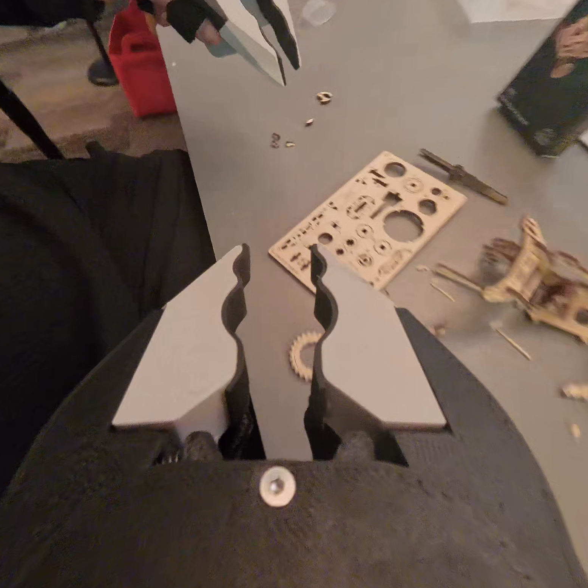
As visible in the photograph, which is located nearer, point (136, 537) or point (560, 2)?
point (136, 537)

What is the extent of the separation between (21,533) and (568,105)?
0.425 meters

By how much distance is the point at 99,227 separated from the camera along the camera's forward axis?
10.48 inches

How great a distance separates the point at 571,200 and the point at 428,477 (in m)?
0.347

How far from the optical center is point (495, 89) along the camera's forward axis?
0.358 meters

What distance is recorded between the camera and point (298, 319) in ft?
0.780

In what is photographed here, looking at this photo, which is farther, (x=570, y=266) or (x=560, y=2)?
(x=560, y=2)

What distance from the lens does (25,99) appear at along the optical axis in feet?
4.616

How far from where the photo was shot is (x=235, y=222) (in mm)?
275

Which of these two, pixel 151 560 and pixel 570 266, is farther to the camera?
pixel 570 266

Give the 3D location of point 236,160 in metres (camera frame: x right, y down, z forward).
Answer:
(-0.062, -0.142, 0.308)

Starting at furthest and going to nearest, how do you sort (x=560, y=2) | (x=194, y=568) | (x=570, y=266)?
(x=560, y=2), (x=570, y=266), (x=194, y=568)

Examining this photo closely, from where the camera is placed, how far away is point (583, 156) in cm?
31.1

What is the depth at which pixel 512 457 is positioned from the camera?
0.202ft

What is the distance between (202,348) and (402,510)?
54 millimetres

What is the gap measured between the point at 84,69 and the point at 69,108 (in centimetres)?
33.3

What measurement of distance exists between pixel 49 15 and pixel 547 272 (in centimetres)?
41.8

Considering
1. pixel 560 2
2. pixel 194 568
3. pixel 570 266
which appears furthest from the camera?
pixel 560 2

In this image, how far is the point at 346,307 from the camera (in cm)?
9.5

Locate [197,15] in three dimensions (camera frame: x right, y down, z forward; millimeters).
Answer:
(-73, -208, 210)

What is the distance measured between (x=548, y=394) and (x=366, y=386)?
21.6cm

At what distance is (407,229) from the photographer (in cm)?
27.4

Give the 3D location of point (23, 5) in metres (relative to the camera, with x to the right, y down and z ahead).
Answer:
(-0.208, -0.222, 0.209)
